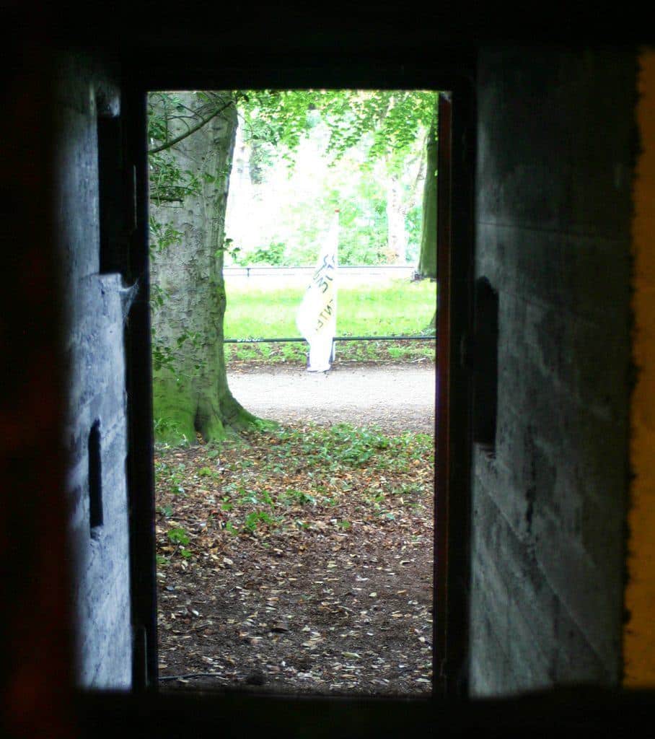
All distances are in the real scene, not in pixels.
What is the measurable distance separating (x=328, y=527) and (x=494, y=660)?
5.04 m

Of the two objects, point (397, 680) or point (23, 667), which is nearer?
point (23, 667)

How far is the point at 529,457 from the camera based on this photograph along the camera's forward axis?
320 centimetres

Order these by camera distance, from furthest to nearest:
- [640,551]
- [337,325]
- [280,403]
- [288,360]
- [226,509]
[337,325]
[288,360]
[280,403]
[226,509]
[640,551]

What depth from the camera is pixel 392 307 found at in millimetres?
20703

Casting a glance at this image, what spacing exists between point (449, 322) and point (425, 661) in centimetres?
295

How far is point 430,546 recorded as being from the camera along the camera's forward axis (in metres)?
8.48

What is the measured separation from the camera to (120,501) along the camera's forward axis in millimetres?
4418

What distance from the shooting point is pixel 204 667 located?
6297 millimetres

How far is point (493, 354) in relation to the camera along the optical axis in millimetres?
4215

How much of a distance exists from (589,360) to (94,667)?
232cm

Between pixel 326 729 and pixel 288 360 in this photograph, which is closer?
pixel 326 729

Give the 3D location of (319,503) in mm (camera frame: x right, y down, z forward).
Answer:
(-75, 1319, 9328)

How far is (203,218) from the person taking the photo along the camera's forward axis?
10234 mm

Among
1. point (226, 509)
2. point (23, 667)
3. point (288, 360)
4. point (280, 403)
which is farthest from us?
point (288, 360)

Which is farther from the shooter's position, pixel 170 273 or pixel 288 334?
pixel 288 334

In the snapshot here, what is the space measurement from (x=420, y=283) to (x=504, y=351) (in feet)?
64.6

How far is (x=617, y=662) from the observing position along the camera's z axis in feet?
7.13

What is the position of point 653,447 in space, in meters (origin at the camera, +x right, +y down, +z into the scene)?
(0.72, 0.17, 2.09)

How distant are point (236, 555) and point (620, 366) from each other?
6432 mm

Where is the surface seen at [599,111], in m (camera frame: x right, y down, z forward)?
(0.66, -0.63, 2.31)

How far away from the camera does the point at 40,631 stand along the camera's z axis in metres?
3.10

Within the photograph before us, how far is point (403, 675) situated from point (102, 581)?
298 centimetres
